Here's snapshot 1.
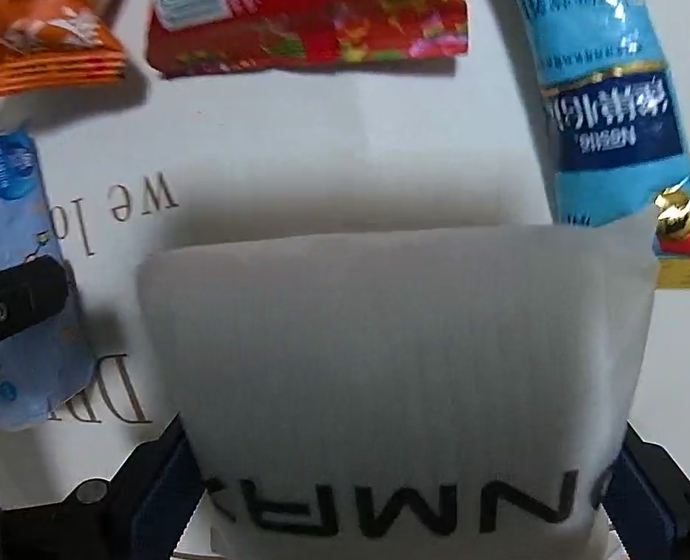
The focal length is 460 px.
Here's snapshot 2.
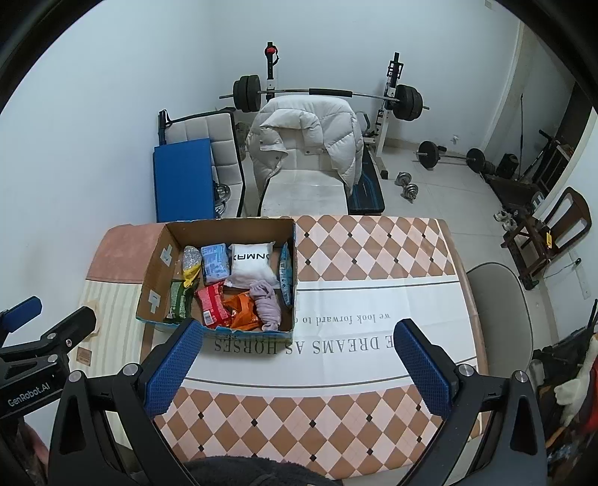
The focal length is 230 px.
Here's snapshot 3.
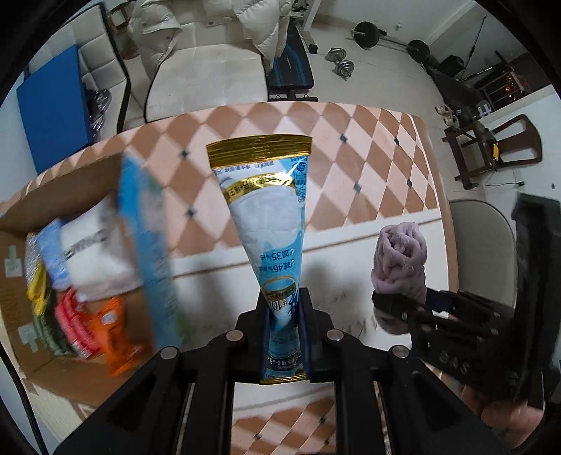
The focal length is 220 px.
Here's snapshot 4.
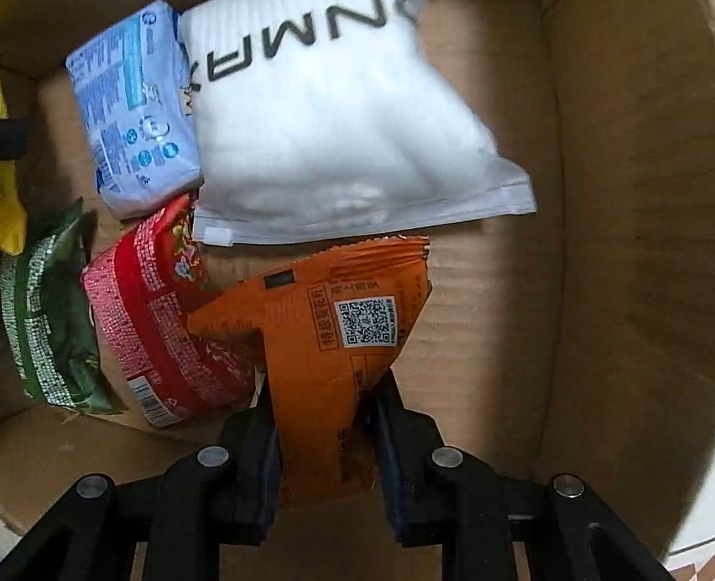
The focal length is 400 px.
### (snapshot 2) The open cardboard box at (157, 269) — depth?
46.9 cm.

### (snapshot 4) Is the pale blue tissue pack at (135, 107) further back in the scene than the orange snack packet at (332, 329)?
Yes.

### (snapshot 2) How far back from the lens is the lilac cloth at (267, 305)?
45.5 cm.

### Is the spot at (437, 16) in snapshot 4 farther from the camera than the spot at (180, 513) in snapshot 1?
Yes.

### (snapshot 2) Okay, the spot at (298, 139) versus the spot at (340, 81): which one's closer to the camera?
The spot at (298, 139).

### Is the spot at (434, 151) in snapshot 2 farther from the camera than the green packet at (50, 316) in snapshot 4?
Yes.

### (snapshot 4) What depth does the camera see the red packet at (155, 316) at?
14.8 cm.

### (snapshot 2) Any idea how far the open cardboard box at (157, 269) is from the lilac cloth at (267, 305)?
28.0 cm.

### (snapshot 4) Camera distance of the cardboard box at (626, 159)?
10.0 cm.

